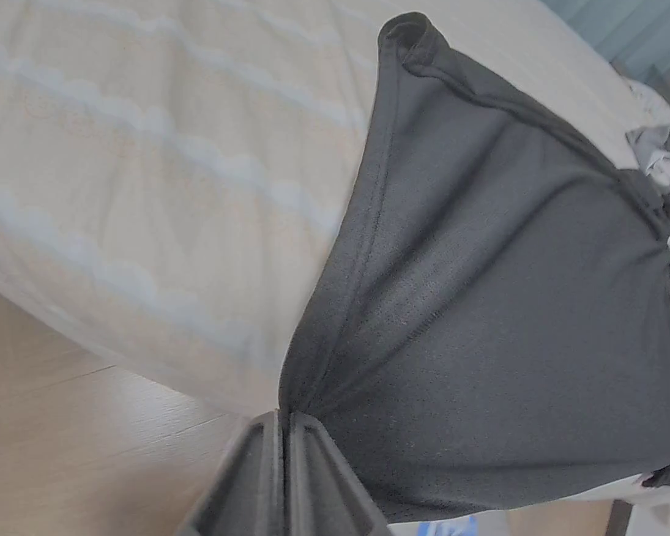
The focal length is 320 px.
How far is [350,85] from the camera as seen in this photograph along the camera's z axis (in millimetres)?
200

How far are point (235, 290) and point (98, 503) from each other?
536 millimetres

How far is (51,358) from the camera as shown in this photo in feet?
1.24

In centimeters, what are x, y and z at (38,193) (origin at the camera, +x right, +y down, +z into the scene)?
(-13.8, -3.5, 10.7)

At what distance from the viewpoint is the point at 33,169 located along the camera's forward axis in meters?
0.11

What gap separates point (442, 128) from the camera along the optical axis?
20.7 cm

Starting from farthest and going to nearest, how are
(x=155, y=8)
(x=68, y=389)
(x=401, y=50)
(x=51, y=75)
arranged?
(x=68, y=389), (x=401, y=50), (x=155, y=8), (x=51, y=75)

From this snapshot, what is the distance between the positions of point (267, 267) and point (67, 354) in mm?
490

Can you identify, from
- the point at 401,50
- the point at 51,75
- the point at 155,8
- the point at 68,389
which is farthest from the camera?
the point at 68,389

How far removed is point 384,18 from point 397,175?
21.1 cm

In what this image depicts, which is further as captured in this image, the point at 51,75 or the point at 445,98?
the point at 445,98

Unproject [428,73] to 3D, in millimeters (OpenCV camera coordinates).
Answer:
(77, -150, 223)

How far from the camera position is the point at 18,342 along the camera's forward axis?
1.173ft

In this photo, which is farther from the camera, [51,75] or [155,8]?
[155,8]

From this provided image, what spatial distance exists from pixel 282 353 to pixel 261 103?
14.3 cm

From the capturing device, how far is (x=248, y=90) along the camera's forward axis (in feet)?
0.56

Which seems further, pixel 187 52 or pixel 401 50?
pixel 401 50

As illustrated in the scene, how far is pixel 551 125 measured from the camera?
0.29 m

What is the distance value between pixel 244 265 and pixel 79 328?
0.349 feet

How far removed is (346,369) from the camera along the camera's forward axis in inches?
5.71

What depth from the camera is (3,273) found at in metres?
0.12

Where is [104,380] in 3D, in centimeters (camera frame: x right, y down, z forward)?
(-36.1, 18.6, 40.9)

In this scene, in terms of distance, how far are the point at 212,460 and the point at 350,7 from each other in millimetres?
629
